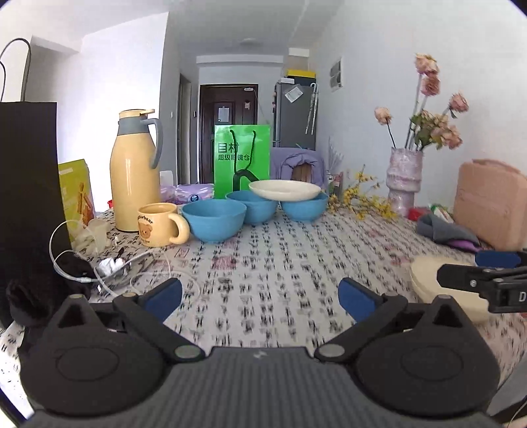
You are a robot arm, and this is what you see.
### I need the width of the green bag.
165 mm

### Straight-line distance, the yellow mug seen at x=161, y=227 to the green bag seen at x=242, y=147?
355 mm

